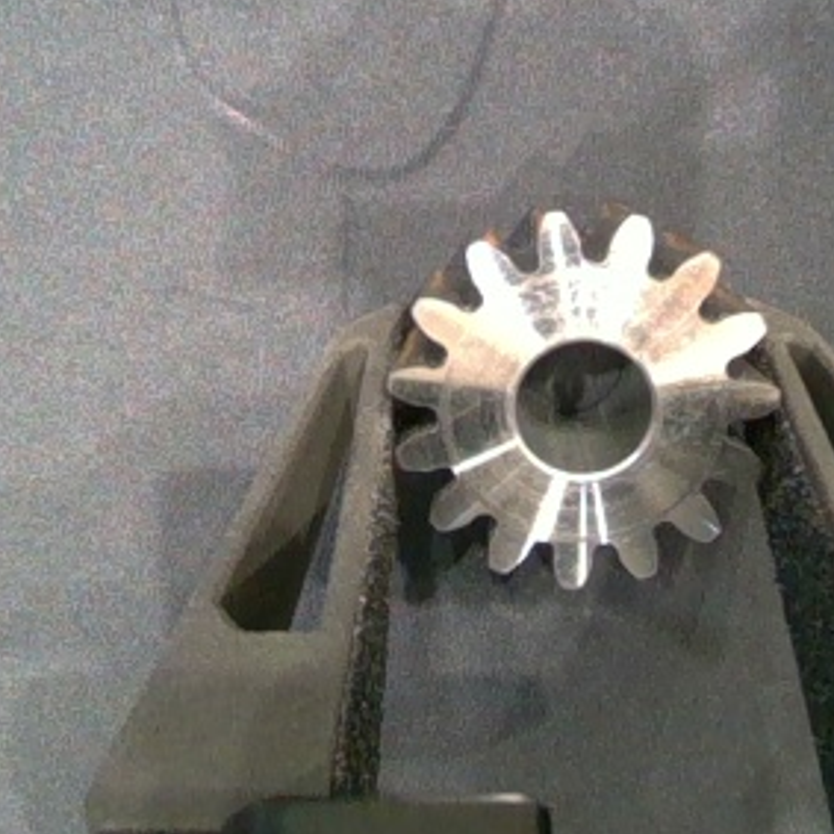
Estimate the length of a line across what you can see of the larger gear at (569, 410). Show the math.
Actual size: about 3.9 cm
Opposite edges: (498, 569), (651, 231)
Apparent size = sqrt((651 - 498)^2 + (569 - 231)^2) = 371 px
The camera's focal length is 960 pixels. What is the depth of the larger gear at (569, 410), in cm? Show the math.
Depth = focal length * actual size / apparent size = 960 * 3.9 / 371 = 10.1 cm
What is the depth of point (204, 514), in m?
0.132
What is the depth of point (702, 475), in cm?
9.9
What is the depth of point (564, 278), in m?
0.095
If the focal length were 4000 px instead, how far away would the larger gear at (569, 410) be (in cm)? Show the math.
Depth = focal length * actual size / apparent size = 4000 * 3.9 / 371 = 42.0 cm
